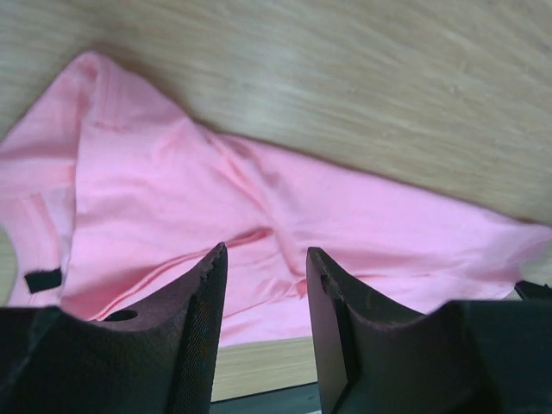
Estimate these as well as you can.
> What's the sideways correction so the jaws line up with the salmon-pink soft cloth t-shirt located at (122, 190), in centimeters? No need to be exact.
Left 9cm.
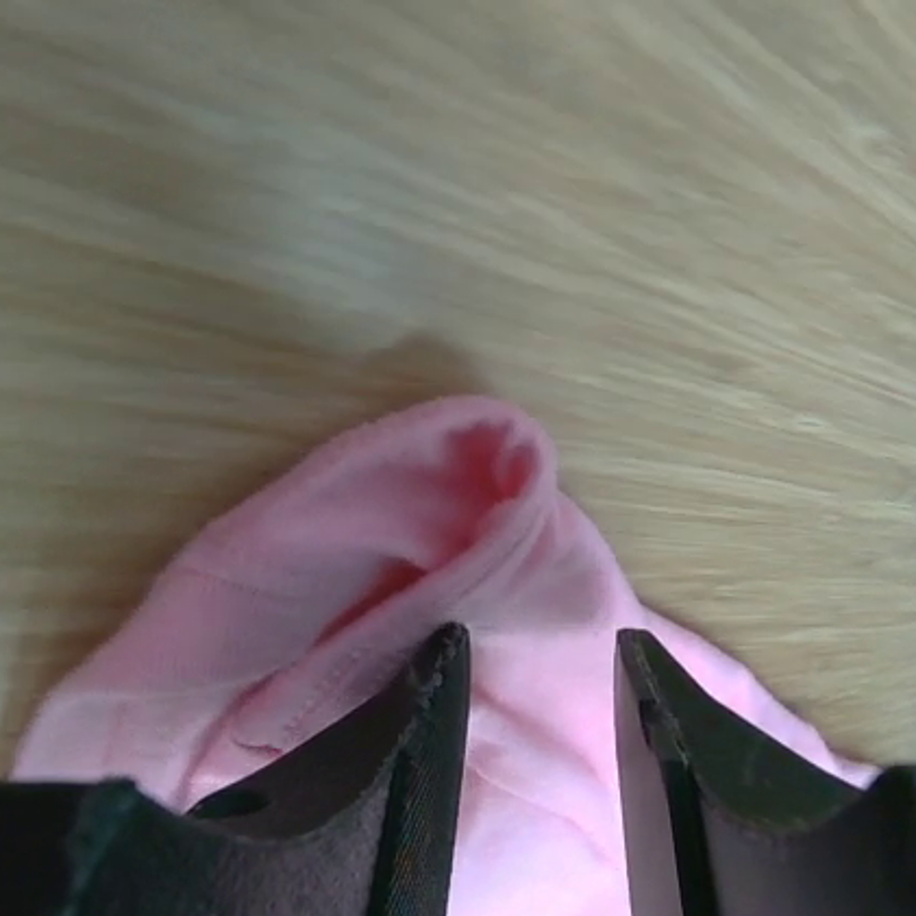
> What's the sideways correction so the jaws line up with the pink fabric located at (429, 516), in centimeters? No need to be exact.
Left 2cm.
